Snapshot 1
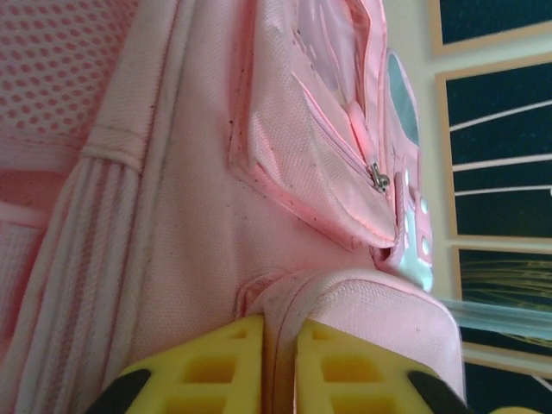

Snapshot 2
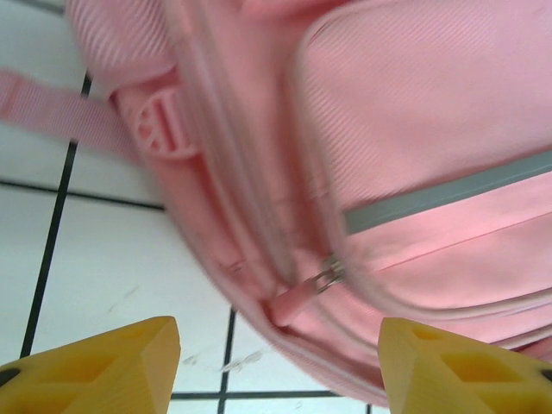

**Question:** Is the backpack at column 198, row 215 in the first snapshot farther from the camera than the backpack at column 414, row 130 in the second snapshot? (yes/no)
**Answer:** no

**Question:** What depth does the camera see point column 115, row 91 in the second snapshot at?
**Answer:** 0.162 m

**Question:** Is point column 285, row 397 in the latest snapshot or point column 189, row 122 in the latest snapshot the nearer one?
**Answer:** point column 189, row 122 in the latest snapshot

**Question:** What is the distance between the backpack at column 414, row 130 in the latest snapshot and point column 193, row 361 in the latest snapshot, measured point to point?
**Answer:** 0.164 m

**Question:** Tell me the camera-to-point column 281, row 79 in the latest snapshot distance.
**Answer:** 0.151 m

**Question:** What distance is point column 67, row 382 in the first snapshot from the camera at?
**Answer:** 0.069 m

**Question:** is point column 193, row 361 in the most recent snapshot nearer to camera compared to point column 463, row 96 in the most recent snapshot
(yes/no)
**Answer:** no

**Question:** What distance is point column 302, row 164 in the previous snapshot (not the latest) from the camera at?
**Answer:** 0.107 m

